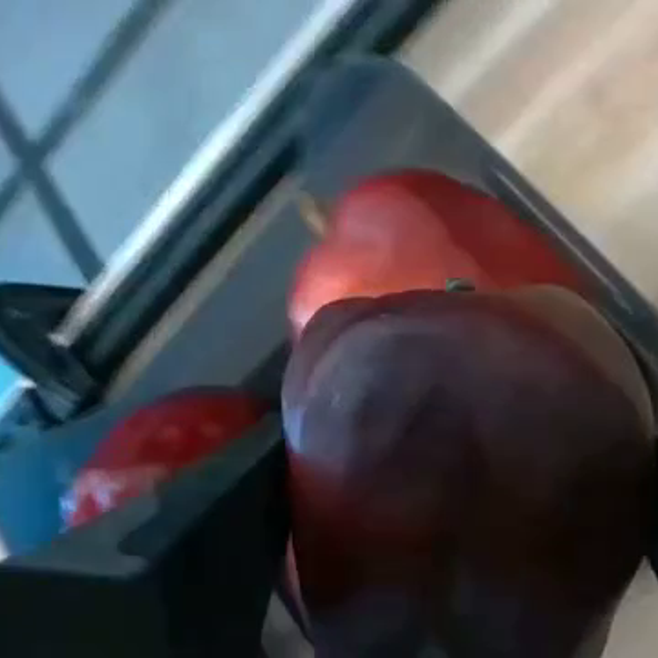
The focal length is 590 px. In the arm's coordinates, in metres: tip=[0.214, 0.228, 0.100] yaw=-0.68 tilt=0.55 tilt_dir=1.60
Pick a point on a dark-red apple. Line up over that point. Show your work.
Dark-red apple: at (466, 465)
Spot straight below the gripper: (461, 438)
Gap right in the image ≈ 0.008 m
Gap up in the image ≈ -0.001 m
Image right, in the arm's axes = (cos(yaw), sin(yaw)) = (cos(-0.68), sin(-0.68)) = (0.778, -0.629)
Image up, in the arm's axes = (-sin(yaw), cos(yaw)) = (0.629, 0.778)
Move = gap right · image right + gap up · image up = 0.008 · (0.778, -0.629) + (-0.001) · (0.629, 0.778) = (0.006, -0.006) m
Target = tip + move = (0.214, 0.228) + (0.006, -0.006) = (0.220, 0.222) m
Distance to move = √(0.006² + (-0.006)²) = 0.008 m
Lined up to begin with (within 0.02 m)? 0.008 < 0.02, so yes
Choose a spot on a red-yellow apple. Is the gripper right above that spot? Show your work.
Red-yellow apple: at (412, 227)
Spot straight below the gripper: (461, 438)
Gap right in the image ≈ -0.025 m
Gap up in the image ≈ 0.050 m
Image right, in the arm's axes = (cos(yaw), sin(yaw)) = (cos(-0.68), sin(-0.68)) = (0.778, -0.629)
Image up, in the arm's axes = (-sin(yaw), cos(yaw)) = (0.629, 0.778)
Move = gap right · image right + gap up · image up = -0.025 · (0.778, -0.629) + 0.050 · (0.629, 0.778) = (0.012, 0.055) m
Target = tip + move = (0.214, 0.228) + (0.012, 0.055) = (0.226, 0.283) m
Distance to move = √(0.012² + 0.055²) = 0.056 m
Lined up (within 0.02 m)? 0.056 ≥ 0.02, so no
